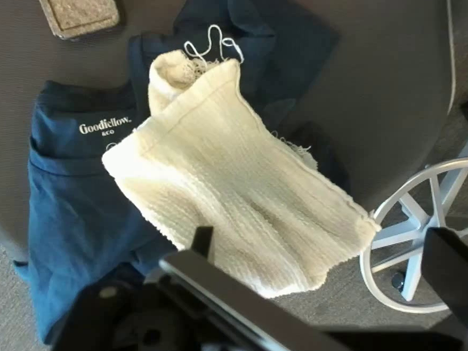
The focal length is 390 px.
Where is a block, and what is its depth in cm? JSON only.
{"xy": [79, 12], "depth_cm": 27.9}
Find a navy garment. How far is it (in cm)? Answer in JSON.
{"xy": [85, 205], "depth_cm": 31.5}
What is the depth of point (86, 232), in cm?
31.6
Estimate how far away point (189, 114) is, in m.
0.269
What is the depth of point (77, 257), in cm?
31.6
